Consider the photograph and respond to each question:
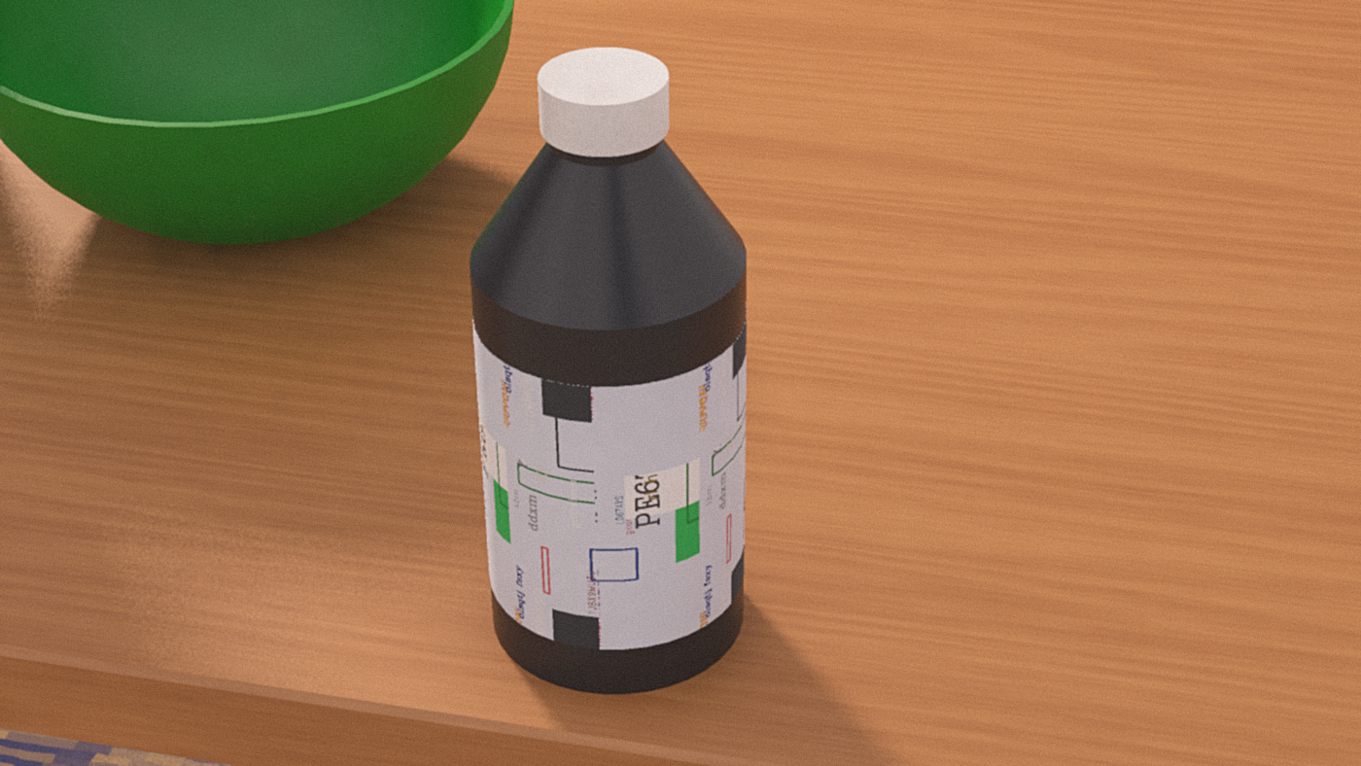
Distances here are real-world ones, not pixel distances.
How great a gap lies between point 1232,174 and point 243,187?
0.34 metres

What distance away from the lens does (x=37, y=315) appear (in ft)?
2.46

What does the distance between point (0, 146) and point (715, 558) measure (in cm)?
38.8

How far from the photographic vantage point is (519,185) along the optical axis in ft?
1.81

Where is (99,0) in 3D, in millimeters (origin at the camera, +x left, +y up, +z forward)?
(210, 138, 846)

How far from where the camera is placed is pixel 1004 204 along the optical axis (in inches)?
31.78

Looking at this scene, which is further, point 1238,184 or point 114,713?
point 1238,184

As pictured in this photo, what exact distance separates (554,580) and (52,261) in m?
0.28

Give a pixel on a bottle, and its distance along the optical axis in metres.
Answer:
(611, 393), 0.545 metres

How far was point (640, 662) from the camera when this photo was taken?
59.1 cm

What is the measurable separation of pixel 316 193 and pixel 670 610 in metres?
0.22

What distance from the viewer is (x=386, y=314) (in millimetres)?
750

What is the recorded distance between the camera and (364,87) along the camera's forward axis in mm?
857

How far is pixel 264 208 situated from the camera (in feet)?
2.42

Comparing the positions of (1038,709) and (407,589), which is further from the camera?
(407,589)

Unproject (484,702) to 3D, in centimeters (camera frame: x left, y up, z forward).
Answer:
(5.0, -8.1, 59.4)

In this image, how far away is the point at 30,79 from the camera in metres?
0.81

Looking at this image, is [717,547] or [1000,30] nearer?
[717,547]
